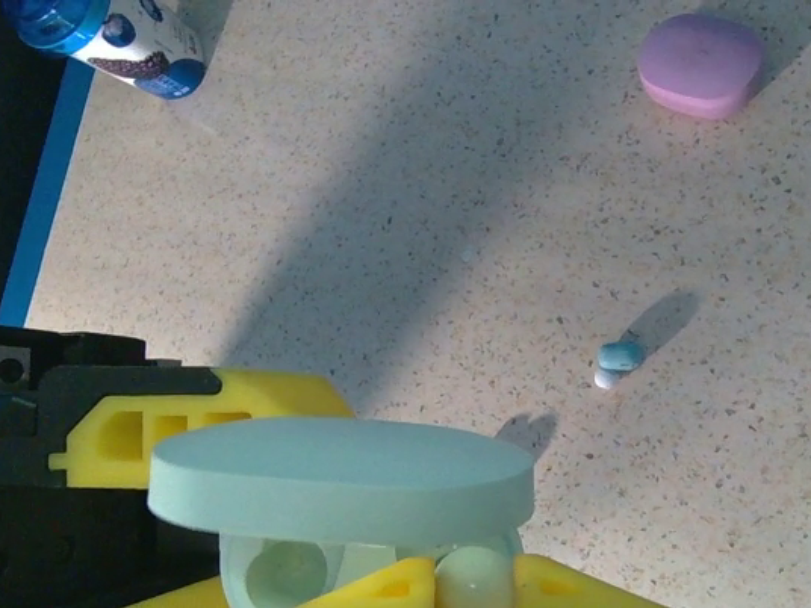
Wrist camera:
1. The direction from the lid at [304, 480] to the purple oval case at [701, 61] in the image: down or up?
up
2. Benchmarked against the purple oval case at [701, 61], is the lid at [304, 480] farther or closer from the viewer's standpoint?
closer
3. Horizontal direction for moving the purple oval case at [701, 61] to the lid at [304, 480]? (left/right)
left
